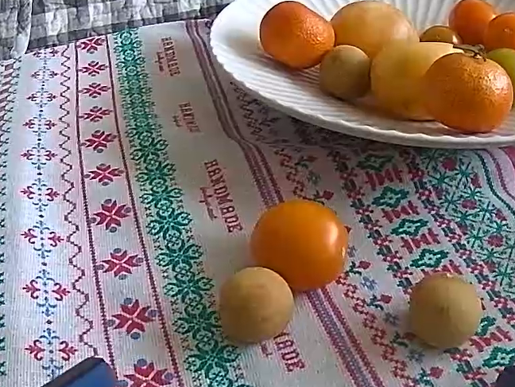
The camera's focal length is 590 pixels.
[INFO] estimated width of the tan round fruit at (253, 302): 2.5 cm.
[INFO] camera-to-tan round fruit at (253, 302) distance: 19.4 cm.
